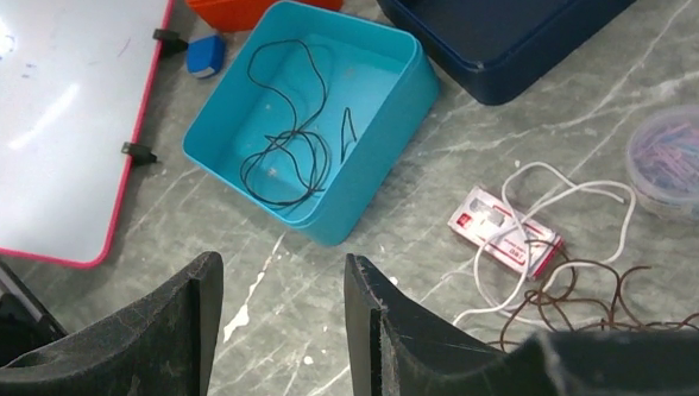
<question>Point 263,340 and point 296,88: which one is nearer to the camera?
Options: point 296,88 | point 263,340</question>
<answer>point 263,340</answer>
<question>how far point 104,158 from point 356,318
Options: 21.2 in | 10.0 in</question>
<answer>21.2 in</answer>
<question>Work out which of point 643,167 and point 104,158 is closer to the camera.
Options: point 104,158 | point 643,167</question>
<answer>point 643,167</answer>
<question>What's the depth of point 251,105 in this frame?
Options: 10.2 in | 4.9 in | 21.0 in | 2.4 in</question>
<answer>21.0 in</answer>
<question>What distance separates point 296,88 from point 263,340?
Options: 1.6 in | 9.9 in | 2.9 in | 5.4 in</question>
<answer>9.9 in</answer>
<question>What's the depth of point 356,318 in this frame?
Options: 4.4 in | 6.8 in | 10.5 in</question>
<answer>4.4 in</answer>
